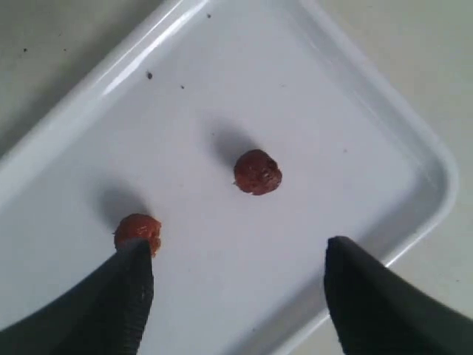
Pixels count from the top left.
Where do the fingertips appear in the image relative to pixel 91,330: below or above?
above

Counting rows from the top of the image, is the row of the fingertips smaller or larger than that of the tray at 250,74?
larger

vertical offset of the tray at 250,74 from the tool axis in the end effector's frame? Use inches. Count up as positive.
2

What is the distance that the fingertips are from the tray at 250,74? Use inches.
5

